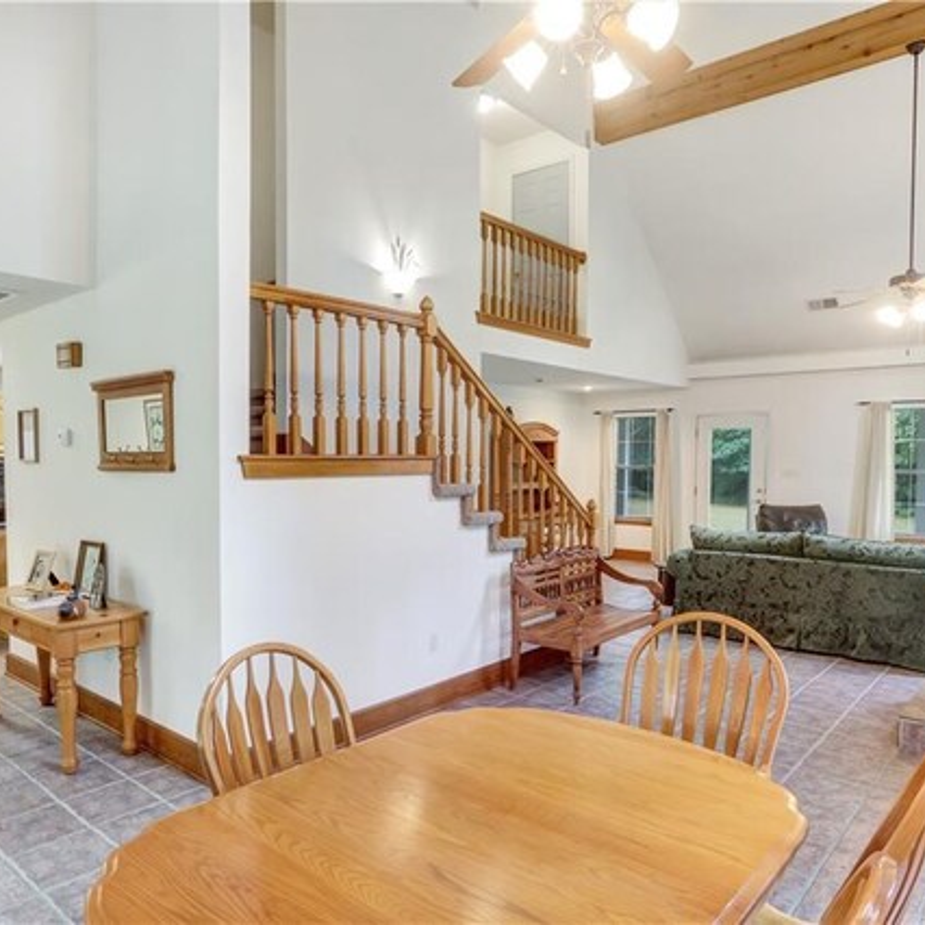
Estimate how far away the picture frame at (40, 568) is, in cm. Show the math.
Edges: (42, 549), (37, 592)
Real size ~ 25.0 cm
Size in the image = sqrt((42 - 37)**2 + (592 - 549)**2) = 43 px
Focal length ~ 730 px
Distance from the camera = focal length * real size / size in the image = 730 * 25.0 / 43 = 424.4 cm
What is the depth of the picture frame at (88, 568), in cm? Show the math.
Edges: (91, 540), (91, 603)
Real size ~ 33.1 cm
Size in the image = 603 - 540 = 63 px
Distance from the camera = focal length * real size / size in the image = 730 * 33.1 / 63 = 383.5 cm
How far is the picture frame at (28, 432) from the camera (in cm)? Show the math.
Edges: (27, 408), (29, 464)
Real size ~ 34.6 cm
Size in the image = sqrt((29 - 27)**2 + (464 - 408)**2) = 56 px
Distance from the camera = focal length * real size / size in the image = 730 * 34.6 / 56 = 451.0 cm
